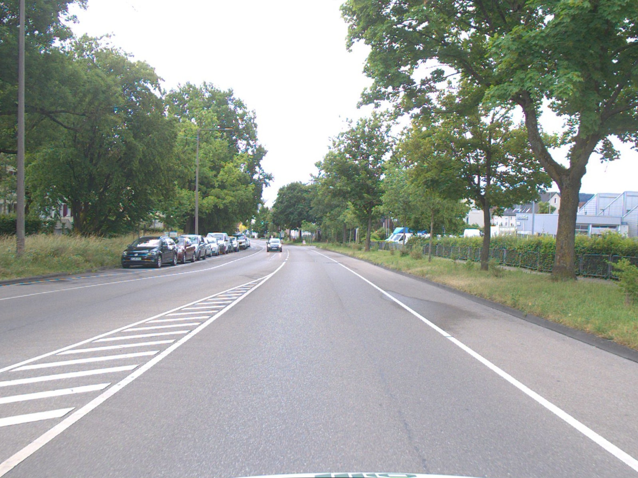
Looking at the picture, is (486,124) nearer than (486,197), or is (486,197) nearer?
(486,197)

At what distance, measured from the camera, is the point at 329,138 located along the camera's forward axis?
193 ft

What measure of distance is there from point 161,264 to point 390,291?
616 inches

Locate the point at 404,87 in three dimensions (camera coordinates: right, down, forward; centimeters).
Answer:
(254, -430, 1914)

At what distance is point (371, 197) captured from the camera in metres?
54.8

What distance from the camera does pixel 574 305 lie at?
492 inches

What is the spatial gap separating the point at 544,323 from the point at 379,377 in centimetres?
552

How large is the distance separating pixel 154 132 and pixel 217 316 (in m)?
31.8

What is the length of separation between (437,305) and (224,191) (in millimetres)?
63365

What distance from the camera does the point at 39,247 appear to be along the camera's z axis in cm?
2921

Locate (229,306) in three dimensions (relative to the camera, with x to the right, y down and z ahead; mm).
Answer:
(-2011, 1444, 14549)

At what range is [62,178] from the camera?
38530 millimetres

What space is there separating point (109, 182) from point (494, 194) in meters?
28.0

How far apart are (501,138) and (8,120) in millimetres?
24096

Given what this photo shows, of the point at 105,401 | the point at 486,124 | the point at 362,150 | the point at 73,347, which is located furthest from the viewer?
the point at 362,150

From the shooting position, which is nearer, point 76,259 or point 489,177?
point 489,177

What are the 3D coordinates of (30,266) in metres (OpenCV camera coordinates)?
(-10.28, 0.94, 23.18)

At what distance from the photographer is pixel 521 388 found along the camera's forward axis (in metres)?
6.85

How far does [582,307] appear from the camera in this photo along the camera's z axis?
40.6ft

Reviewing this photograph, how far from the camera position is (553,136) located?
2452cm

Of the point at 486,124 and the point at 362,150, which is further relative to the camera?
the point at 362,150

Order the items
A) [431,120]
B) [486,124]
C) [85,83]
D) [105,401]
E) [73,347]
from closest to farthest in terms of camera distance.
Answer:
[105,401]
[73,347]
[431,120]
[486,124]
[85,83]

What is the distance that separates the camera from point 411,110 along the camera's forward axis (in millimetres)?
20143
